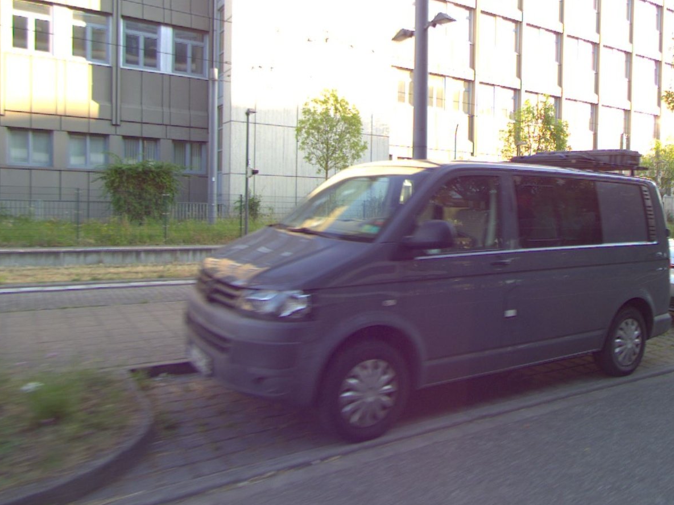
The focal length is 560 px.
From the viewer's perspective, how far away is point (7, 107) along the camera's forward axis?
2405 centimetres

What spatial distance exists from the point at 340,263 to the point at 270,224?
159 cm

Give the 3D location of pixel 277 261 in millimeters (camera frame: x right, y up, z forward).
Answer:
(-387, -53, 3802)

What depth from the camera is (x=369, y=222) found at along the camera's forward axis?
12.9 feet

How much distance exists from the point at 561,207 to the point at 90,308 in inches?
229

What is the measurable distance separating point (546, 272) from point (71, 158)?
1006 inches

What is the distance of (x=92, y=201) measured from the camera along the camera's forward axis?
2598 centimetres

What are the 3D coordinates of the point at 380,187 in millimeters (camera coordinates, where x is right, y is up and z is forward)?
(352, 501, 4468)

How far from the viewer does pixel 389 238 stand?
12.4 ft

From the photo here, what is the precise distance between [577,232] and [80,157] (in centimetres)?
2551

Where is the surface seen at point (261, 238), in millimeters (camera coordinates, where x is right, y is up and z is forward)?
(-578, 105, 4418)

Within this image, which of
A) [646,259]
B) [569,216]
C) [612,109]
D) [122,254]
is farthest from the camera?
[612,109]

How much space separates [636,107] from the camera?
44822 mm

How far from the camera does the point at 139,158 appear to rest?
88.4ft

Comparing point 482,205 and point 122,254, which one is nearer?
point 482,205

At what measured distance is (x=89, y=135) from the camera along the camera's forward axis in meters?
26.0

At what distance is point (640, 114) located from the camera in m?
45.7

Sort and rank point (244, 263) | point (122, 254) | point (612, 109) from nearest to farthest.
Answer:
1. point (244, 263)
2. point (122, 254)
3. point (612, 109)

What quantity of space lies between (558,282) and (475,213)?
0.88 m

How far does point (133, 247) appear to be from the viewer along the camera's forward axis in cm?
1662

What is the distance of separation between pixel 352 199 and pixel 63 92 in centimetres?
2475

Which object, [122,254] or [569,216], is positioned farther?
[122,254]

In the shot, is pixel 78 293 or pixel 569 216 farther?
pixel 78 293
